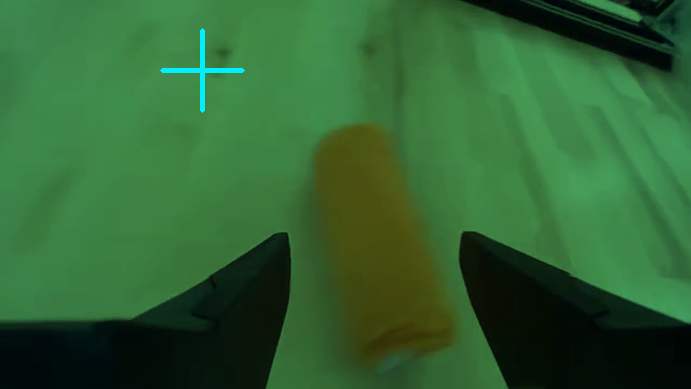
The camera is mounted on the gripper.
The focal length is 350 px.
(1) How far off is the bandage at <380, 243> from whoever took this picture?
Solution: 14.2 cm.
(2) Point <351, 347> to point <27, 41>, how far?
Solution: 24.2 cm.
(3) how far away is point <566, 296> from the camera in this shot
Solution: 6.6 cm.
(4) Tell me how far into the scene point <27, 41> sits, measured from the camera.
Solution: 19.7 cm.
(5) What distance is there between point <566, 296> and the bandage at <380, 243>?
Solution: 8.1 cm.
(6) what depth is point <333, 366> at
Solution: 14.6 cm.
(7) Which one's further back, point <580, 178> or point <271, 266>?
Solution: Point <580, 178>.
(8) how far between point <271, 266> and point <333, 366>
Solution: 8.5 cm.
